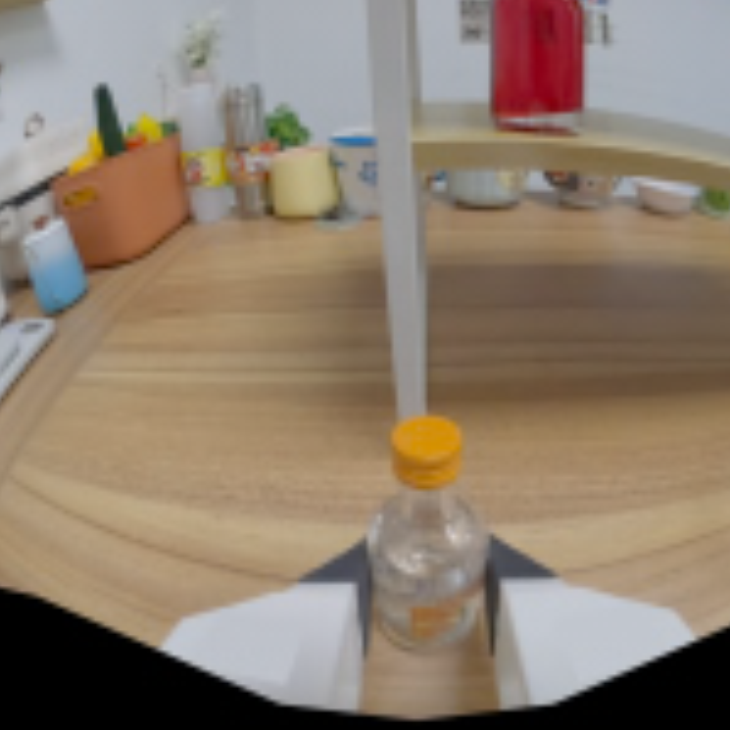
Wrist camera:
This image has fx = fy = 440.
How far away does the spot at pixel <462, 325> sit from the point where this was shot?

The estimated depth of the spot at pixel <462, 325> from the camera is 31.7 centimeters.

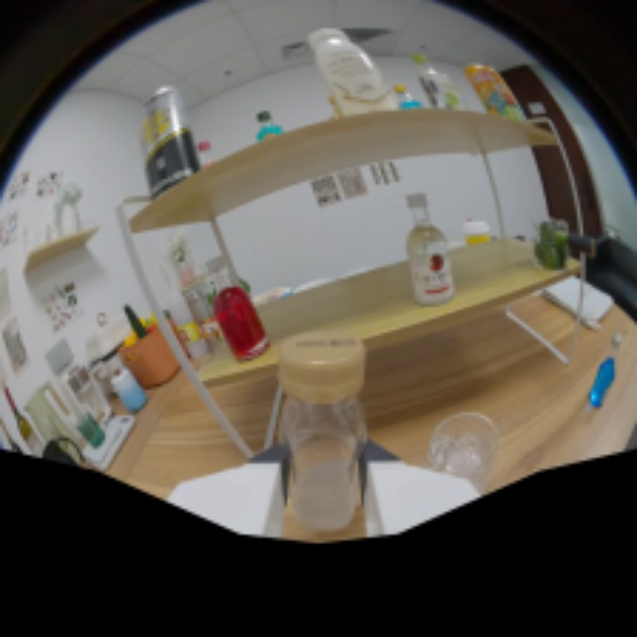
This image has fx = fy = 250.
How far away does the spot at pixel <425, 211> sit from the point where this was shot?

The estimated depth of the spot at pixel <425, 211> from the camera is 18.2 centimeters.

